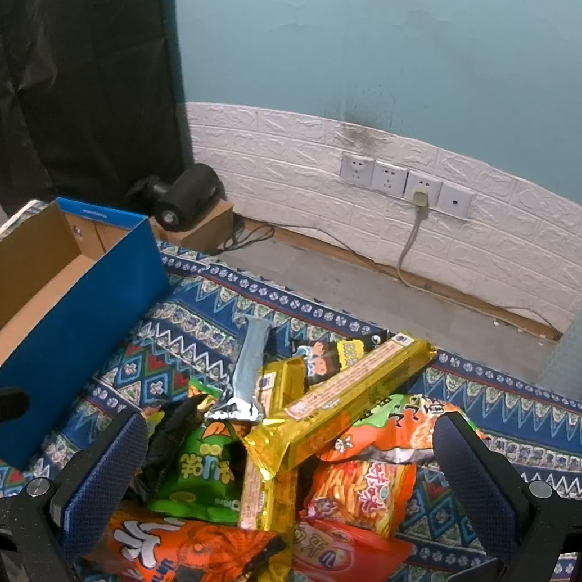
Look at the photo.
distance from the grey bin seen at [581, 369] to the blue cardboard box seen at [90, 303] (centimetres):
90.5
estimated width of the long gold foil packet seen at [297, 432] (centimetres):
4.1
